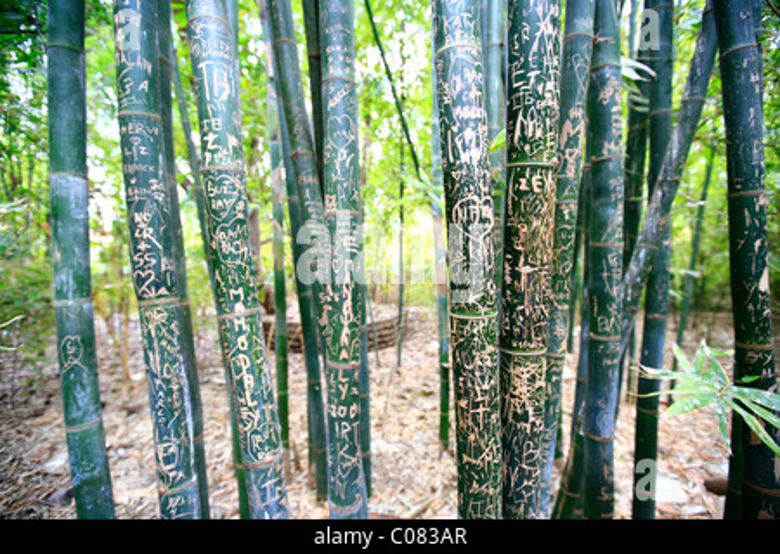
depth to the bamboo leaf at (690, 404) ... 837 millimetres.
